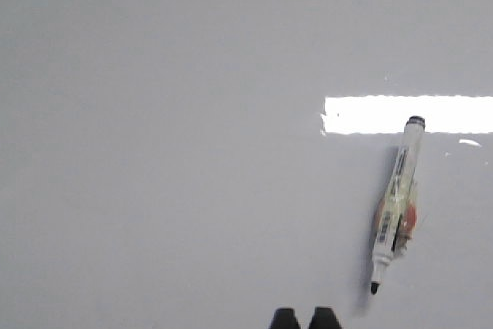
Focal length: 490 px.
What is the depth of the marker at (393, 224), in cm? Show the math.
True size ≈ 13.3 cm
Opposite edges: (373, 293), (424, 122)
Size in the image = sqrt((424 - 373)^2 + (293 - 122)^2) = 178 px
Distance = focal length * true size / size in the image = 490 * 13.3 / 178 = 36.6 cm
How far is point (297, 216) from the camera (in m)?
0.36
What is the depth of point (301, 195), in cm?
37.1
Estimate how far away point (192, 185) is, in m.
0.37
